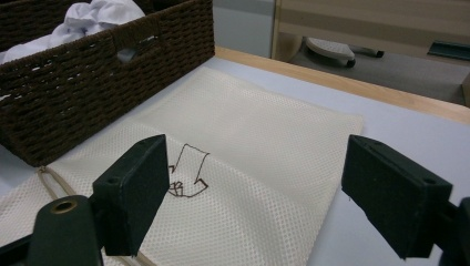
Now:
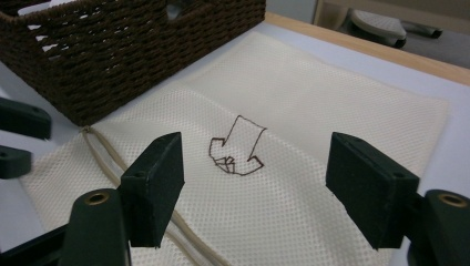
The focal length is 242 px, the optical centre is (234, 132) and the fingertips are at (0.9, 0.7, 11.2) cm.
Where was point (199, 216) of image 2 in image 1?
[148, 237]
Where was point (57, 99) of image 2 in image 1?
[11, 143]
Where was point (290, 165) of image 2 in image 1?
[230, 184]
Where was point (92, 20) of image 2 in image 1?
[44, 71]
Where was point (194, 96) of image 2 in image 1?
[146, 130]
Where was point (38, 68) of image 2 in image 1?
out of view
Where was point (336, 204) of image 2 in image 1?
[271, 215]
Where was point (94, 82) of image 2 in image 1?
[49, 125]
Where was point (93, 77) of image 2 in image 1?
[48, 120]
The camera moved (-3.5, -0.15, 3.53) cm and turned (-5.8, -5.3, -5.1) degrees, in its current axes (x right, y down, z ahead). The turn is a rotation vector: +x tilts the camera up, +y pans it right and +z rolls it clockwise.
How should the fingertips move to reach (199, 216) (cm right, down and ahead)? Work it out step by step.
Same point in image 1: (148, 237)
Lens distortion: small
With the camera's turn undone = (148, 237) rotated by (5.8, 5.3, 5.1) degrees = (168, 200)
Parallax in x = 168 - 199 = -31 px
Pixels from centre = 168 - 234 = -66 px
Depth = (focal length · move right - pixels from centre · move ahead) / parallax = (242 · (-3.5) - (-66) · 3.53) / (-31) = (-847 - (-232.98)) / (-31) = -614.02 / (-31) = 19.8 cm
Right of the camera = (x - centre x) · depth / focal length = (199 - 234) · 19.8 / 242 = -2.9 cm
Down from the camera = (y - centre y) · depth / focal length = (216 - 132) · 19.8 / 242 = 6.9 cm
Offset = (right, down, depth) - fingertips = (-2.9, 6.9, 19.8) - (0.9, 0.7, 11.2) = (-3.8, 6.2, 8.6) cm
Between the fingers? no
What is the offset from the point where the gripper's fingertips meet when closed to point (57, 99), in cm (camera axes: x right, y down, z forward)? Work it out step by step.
Same point in image 1: (11, 143)
Lens distortion: small
With the camera's turn undone = (11, 143) rotated by (5.8, 5.3, 5.1) degrees = (49, 101)
Parallax in x = 49 - 57 = -8 px, too small to triangulate
Estimated depth ≈ 25.5 cm
Right of the camera ≈ -18.9 cm
Down from the camera ≈ -3.6 cm
Offset = (right, down, depth) - fingertips = (-18.9, -3.6, 25.5) - (0.9, 0.7, 11.2) = (-19.8, -4.3, 14.3) cm
Between the fingers? no
